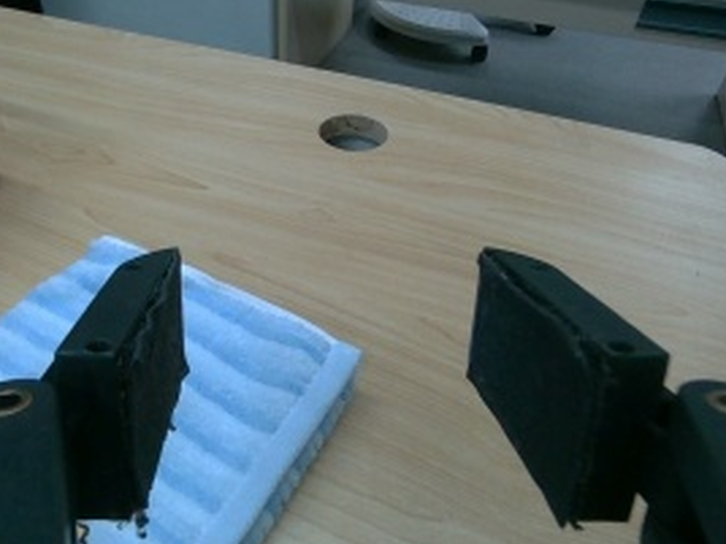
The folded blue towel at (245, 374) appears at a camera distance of 0.25 metres.
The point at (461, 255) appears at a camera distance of 0.34 metres.
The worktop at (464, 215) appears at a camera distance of 0.36 metres.
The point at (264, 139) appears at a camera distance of 0.41 metres.
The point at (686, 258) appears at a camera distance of 0.35 metres.
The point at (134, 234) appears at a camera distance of 0.32 metres.
